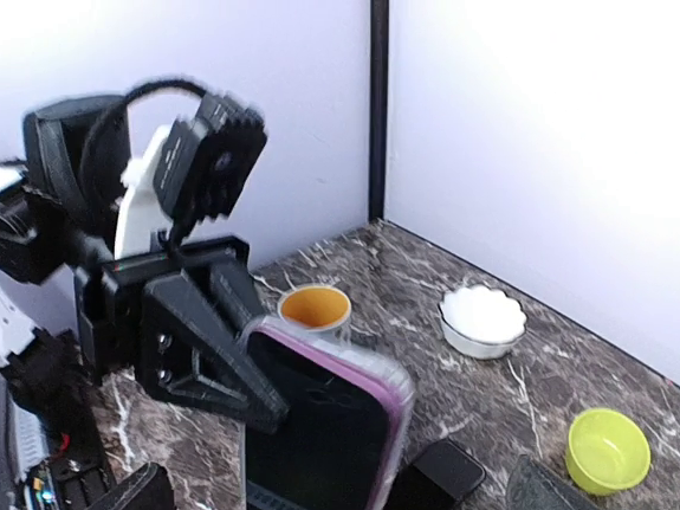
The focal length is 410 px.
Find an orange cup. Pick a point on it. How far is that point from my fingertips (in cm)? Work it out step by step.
Where the fingertips would meet: pixel (341, 491), depth ≈ 9.4 cm
Orange cup: pixel (313, 310), depth ≈ 52.0 cm
Ahead = object depth - fingertip depth = 52.0 - 9.4 = 42.6 cm
Right of the fingertips ≈ -3.4 cm
Down from the fingertips ≈ -1.9 cm
Straight-line distance = sqrt(ahead^2 + right^2 + down^2) = sqrt(42.6^2 + (-3.4)^2 + (-1.9)^2) = 42.8 cm
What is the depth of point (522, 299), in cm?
68.1
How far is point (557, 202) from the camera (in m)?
0.610
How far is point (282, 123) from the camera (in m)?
0.729
